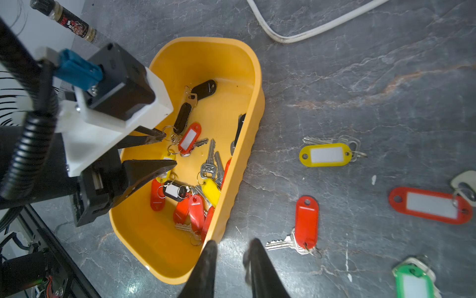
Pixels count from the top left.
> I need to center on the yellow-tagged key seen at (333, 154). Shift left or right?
Right
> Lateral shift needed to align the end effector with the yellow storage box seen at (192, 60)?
Left: 5.9 cm
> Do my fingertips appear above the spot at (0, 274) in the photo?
Yes
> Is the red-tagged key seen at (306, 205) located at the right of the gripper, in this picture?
Yes
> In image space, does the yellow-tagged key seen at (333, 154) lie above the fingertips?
Yes
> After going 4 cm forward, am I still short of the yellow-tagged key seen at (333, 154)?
Yes
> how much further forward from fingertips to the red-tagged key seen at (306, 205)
7.2 cm
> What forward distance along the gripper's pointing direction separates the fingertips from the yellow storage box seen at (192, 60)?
19.2 cm
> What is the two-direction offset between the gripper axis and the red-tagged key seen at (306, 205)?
Right: 7.7 cm, down: 4.3 cm
